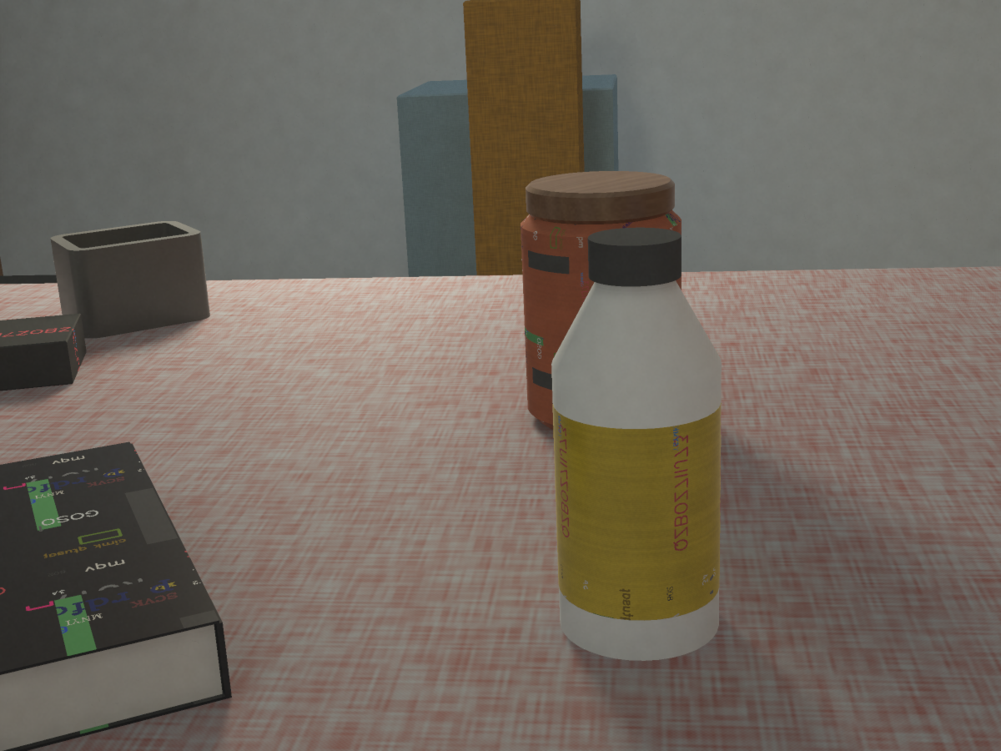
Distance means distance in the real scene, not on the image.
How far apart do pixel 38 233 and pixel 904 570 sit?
14.527 feet

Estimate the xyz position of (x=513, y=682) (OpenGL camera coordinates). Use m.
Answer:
(0.004, -0.100, -0.408)

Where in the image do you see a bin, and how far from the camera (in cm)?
[132,277], 85.1 cm

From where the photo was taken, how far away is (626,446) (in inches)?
15.54

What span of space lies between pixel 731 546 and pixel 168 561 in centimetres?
21.6

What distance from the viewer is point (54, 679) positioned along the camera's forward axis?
38.2 cm

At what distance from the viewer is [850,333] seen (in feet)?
2.561

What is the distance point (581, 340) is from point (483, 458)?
0.210 m

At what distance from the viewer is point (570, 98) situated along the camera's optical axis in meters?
2.670

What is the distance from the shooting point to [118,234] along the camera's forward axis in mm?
905

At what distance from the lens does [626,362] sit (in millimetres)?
391

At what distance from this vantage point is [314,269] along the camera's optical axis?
13.930ft

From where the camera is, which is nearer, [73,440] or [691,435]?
[691,435]

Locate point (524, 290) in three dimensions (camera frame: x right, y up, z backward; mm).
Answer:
(12, 43, -628)

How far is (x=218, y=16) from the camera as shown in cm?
406.0

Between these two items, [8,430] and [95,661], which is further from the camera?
[8,430]

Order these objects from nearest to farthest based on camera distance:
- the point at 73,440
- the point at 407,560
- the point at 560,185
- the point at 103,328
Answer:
the point at 407,560
the point at 560,185
the point at 73,440
the point at 103,328

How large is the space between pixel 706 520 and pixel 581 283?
206mm
